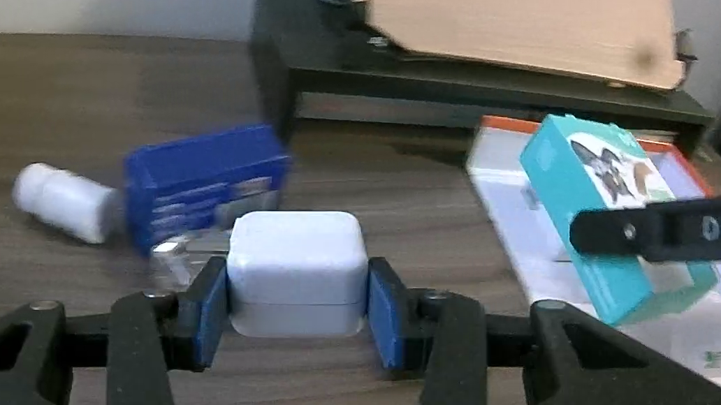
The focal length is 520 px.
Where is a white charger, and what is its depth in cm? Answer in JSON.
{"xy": [295, 265], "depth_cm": 13.2}
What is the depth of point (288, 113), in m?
0.351
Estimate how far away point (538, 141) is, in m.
0.227
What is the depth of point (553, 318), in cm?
8.8
